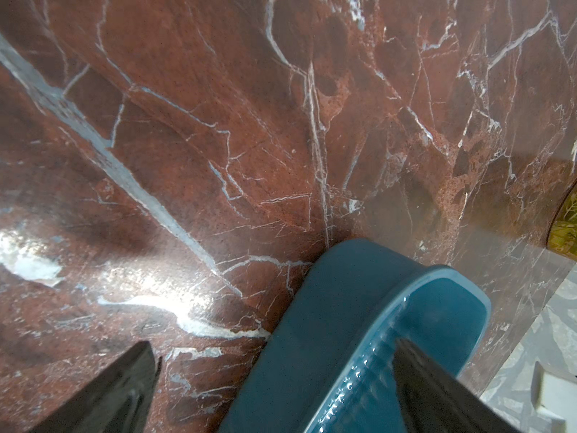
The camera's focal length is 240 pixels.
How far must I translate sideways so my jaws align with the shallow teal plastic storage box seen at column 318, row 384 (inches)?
Close to 1.0 inches to the right.

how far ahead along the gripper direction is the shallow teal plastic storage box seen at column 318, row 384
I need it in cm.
About 2.0 centimetres along the axis.

